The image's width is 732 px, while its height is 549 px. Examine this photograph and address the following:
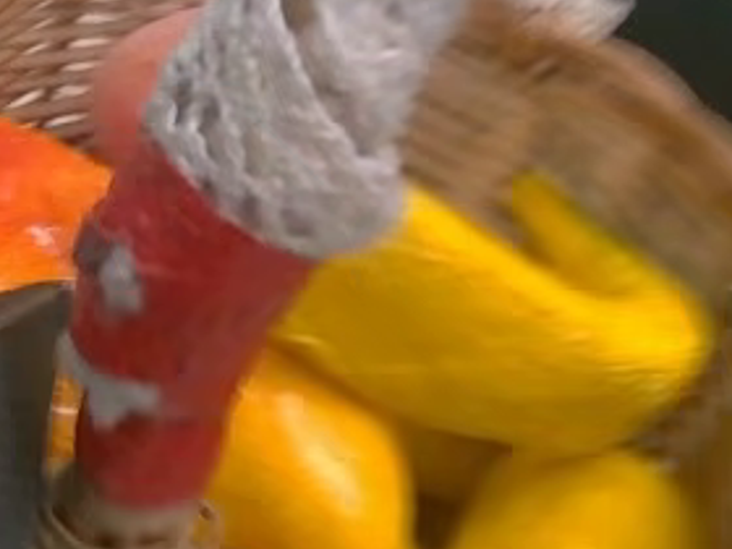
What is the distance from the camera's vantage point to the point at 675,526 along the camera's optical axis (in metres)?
0.195

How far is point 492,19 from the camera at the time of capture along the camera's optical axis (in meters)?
0.255

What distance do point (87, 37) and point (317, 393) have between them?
0.315ft

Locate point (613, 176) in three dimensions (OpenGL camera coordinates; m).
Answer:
(0.058, 0.023, -0.245)

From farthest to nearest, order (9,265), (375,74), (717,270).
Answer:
(717,270), (9,265), (375,74)

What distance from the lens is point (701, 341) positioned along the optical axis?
0.210 m

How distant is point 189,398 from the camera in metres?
0.086

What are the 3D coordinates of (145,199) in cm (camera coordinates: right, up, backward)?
(-1.7, 0.6, -7.9)

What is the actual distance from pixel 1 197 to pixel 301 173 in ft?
0.328

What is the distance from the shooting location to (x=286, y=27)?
73 millimetres

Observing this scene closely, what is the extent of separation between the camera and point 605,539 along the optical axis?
0.189 meters

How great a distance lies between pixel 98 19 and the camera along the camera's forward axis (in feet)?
0.726

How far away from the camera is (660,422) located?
8.15 inches

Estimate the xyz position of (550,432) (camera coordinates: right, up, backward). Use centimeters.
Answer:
(3.5, -3.0, -19.8)

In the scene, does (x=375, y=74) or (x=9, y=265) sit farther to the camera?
(x=9, y=265)

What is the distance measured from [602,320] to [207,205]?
0.440 ft

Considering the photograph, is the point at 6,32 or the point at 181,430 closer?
the point at 181,430

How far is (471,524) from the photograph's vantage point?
0.660ft

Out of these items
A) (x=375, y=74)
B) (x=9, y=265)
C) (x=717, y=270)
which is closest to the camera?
(x=375, y=74)

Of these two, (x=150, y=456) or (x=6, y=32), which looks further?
(x=6, y=32)

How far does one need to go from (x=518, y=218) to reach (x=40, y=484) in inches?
7.15
